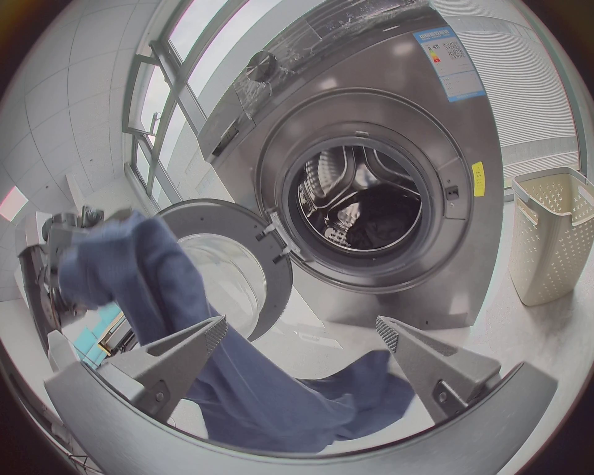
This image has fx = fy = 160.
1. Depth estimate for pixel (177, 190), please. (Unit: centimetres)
About 214.9cm.
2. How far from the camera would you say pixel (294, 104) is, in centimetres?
Maybe 22.3cm.
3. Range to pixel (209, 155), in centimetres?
Pixel (209, 155) sits about 36.7cm away.
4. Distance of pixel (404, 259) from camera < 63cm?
yes
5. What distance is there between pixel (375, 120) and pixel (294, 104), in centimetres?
~13.5cm
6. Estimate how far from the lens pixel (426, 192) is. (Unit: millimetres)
About 213mm from the camera.
